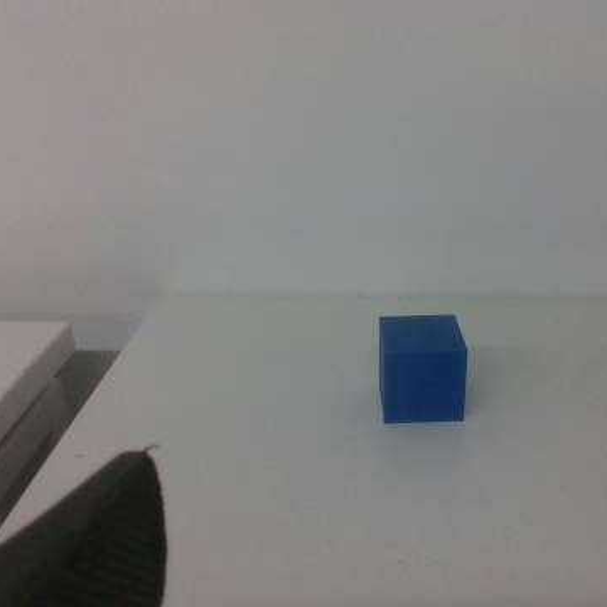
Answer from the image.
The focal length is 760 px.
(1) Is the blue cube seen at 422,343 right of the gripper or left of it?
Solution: For the blue cube seen at 422,343, it's right.
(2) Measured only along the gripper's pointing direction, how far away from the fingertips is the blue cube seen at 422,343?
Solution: 12.2 inches forward.
